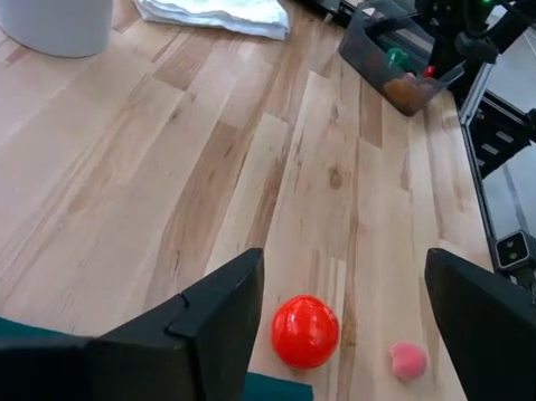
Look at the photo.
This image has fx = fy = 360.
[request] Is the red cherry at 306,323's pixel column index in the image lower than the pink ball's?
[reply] Yes
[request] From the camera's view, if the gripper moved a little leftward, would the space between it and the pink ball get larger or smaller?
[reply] Larger
